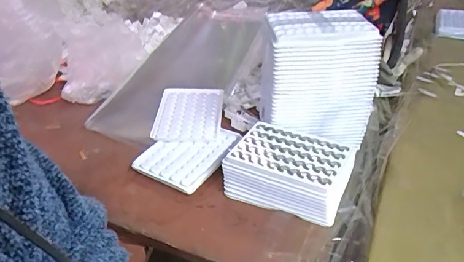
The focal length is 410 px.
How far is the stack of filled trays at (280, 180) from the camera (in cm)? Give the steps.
Opposite edges: (227, 153), (345, 189)
True span ≈ 14.3 cm
Apparent span = √((345 − 227)² + (189 − 153)²) = 123 px
Distance = focal length × true span / apparent span = 410 × 14.3 / 123 = 47.7 cm
